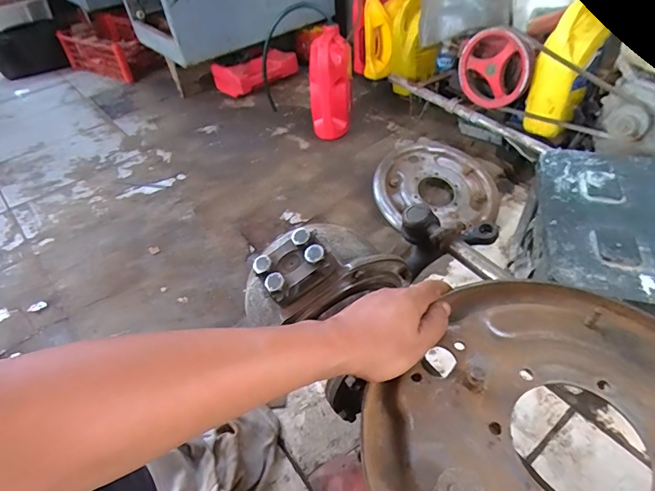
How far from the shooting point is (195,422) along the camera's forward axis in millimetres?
254

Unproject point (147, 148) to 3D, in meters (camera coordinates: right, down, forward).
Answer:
(-0.513, -0.277, 1.186)

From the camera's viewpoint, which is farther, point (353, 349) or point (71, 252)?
point (71, 252)

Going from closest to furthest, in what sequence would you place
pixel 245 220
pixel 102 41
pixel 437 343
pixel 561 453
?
pixel 437 343, pixel 561 453, pixel 245 220, pixel 102 41

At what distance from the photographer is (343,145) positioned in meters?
1.195

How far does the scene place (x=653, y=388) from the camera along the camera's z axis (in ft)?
1.048

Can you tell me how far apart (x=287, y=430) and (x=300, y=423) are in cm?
2.3

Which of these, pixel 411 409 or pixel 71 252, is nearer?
pixel 411 409

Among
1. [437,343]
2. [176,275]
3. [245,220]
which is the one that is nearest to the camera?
[437,343]

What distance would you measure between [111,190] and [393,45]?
2.898ft

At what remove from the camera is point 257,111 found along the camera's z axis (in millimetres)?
1312

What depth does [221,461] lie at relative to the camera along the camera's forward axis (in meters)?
0.596

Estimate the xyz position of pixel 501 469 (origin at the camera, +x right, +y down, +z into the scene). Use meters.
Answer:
(0.121, 0.155, 0.288)

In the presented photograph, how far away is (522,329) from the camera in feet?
1.192

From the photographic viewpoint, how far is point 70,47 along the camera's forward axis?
1.262 meters

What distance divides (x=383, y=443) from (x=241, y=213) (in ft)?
2.652

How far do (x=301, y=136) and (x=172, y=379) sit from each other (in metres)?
1.069

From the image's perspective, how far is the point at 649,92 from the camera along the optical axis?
0.795 meters

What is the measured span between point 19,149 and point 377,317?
4.255ft

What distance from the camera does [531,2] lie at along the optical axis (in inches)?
39.91

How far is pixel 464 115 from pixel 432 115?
185mm

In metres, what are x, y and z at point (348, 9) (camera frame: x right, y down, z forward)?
(0.068, -0.762, 1.339)

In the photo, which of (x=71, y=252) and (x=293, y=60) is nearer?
(x=71, y=252)
